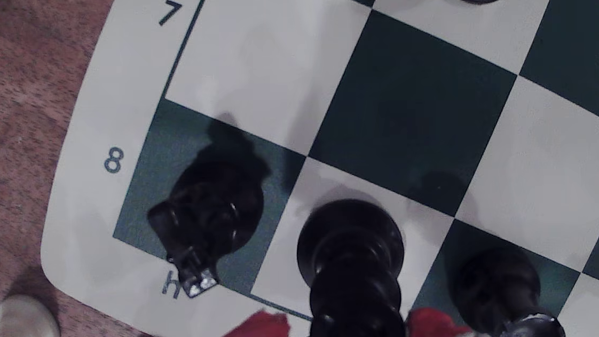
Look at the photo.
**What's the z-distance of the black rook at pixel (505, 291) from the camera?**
About 13.4 cm.

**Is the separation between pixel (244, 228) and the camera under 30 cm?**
Yes.

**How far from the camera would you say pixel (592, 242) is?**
About 15.1 cm.

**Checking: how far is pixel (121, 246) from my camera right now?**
About 15.8 cm.

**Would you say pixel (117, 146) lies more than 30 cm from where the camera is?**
No.

